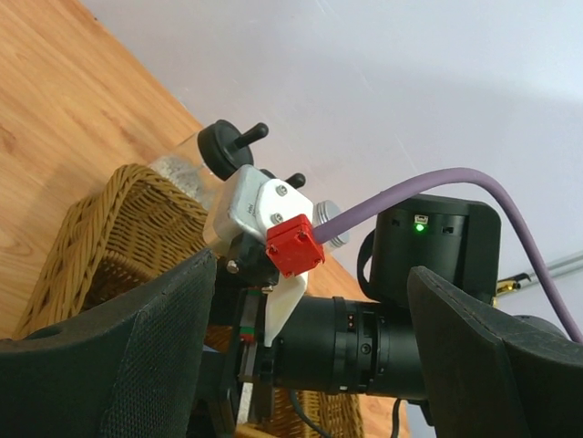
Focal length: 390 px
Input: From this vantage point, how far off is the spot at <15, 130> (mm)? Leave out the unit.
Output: 340
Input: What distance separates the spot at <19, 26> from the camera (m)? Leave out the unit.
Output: 0.389
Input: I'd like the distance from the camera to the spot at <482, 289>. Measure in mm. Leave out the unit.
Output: 205
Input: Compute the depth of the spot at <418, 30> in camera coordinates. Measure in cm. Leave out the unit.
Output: 49.9
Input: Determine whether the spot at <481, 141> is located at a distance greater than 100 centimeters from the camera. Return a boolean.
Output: False
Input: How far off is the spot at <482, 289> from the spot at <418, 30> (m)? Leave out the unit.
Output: 0.411
